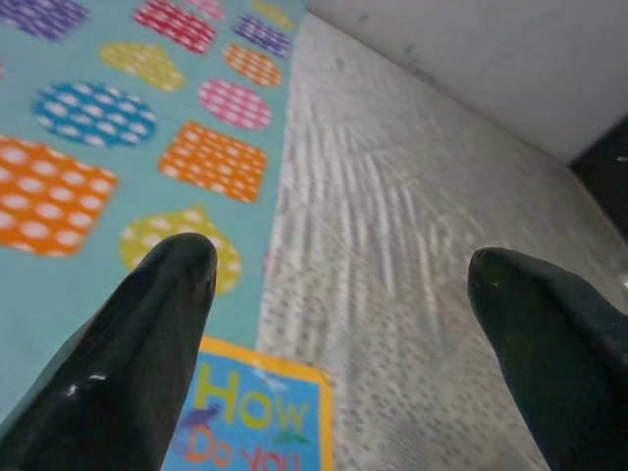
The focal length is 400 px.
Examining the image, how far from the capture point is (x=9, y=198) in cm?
37.4

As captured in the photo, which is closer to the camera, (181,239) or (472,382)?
(181,239)

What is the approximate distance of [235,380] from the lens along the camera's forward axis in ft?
1.177

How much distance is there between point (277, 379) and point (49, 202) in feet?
0.931

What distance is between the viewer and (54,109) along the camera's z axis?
1.555 feet

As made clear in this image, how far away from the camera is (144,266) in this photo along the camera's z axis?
0.079 metres

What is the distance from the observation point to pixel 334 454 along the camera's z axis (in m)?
0.372

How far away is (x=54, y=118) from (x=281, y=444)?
0.443 m

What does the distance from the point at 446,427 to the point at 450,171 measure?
662mm

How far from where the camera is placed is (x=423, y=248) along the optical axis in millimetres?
678

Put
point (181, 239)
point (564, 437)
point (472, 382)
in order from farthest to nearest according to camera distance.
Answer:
point (472, 382), point (181, 239), point (564, 437)

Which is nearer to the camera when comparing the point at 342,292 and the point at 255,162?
the point at 342,292

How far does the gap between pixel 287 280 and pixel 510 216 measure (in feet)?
2.368

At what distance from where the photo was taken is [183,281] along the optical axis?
0.078 meters

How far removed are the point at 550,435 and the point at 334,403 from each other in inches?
14.19

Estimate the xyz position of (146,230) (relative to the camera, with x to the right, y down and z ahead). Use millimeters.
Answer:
(-185, -9, 428)

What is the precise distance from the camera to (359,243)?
59.8 cm

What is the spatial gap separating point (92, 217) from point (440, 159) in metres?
0.801

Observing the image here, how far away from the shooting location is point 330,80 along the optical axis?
0.958m

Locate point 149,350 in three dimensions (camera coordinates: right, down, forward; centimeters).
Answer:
(-2.7, 1.8, 6.4)

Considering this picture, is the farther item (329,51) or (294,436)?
(329,51)

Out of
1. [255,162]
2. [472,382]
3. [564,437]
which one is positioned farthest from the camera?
[255,162]

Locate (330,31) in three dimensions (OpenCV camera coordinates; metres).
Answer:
(0.035, -0.631, 1.211)
